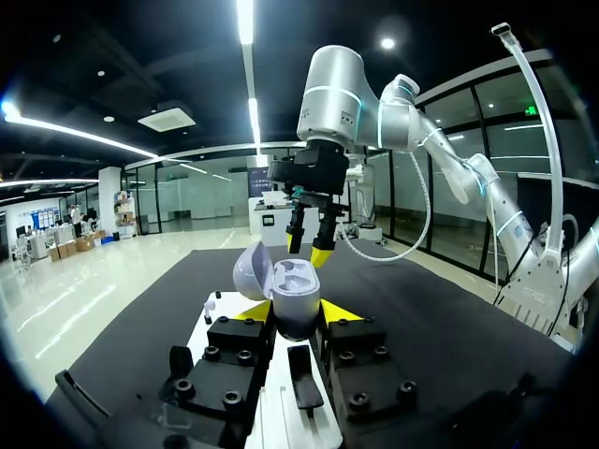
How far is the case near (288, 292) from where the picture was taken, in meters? 0.097 m from the camera.
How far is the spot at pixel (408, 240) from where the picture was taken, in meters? 2.910 m from the camera.
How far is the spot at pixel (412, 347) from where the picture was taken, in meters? 0.182 m from the camera.
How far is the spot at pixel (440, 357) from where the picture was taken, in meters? 0.149 m from the camera.
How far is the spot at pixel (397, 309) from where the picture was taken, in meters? 0.273 m from the camera.
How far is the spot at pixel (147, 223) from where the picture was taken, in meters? 4.461 m from the camera.
